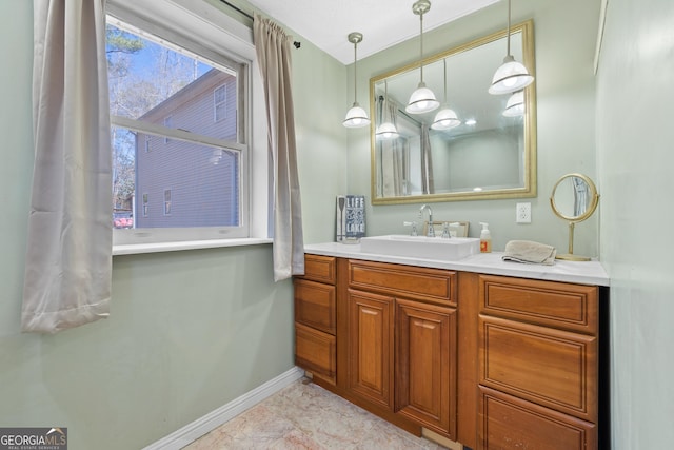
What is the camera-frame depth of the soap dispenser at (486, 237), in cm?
161.7
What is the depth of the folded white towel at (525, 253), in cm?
124.2
